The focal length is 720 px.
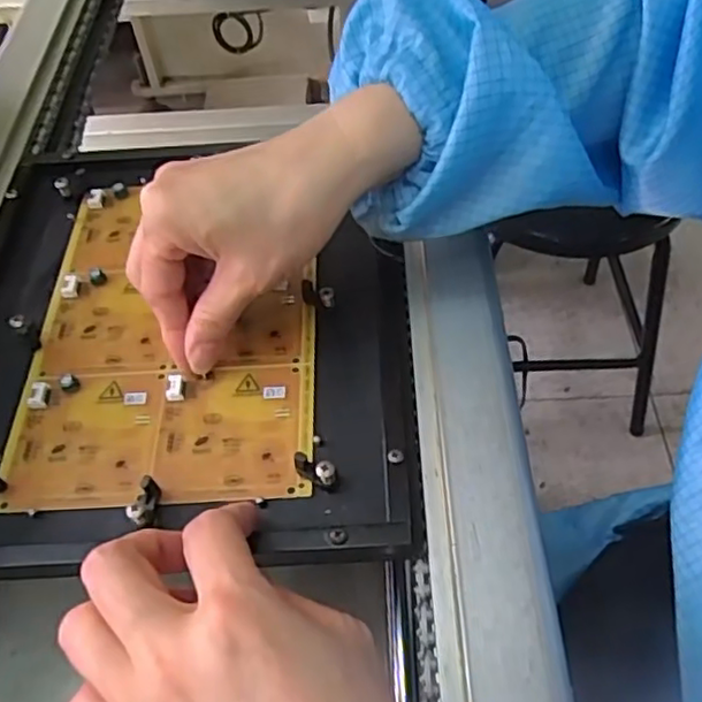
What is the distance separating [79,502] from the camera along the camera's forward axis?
12.91 inches

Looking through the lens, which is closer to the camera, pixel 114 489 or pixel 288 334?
pixel 114 489

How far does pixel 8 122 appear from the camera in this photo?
0.501 metres

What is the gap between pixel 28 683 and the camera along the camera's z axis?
0.393m

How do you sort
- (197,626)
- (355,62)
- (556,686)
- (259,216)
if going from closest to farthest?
1. (197,626)
2. (556,686)
3. (259,216)
4. (355,62)

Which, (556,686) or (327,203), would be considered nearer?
(556,686)

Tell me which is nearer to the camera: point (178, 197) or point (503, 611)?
point (503, 611)

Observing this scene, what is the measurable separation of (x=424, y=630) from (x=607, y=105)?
254 mm

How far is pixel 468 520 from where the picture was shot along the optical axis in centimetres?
30.0

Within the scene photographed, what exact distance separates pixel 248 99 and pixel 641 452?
1.183 m

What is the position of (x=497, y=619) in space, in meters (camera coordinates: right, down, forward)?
(0.056, 0.102, 0.273)

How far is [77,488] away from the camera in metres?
0.331

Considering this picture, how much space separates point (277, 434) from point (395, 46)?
7.11 inches

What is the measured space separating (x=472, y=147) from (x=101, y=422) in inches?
8.46

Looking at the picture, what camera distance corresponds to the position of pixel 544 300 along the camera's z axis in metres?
1.363

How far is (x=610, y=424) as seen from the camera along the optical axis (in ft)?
3.869

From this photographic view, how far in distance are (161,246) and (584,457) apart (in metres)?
0.968

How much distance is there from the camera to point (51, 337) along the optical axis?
386 mm

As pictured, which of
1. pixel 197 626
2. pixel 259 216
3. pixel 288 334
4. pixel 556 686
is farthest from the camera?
pixel 288 334

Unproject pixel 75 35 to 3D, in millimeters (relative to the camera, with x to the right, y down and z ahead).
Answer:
(-220, -252, 582)

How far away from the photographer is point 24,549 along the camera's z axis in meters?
0.311

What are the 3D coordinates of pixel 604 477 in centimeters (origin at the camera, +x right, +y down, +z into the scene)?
(39.6, 19.6, 110.8)

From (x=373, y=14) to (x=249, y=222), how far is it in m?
0.116
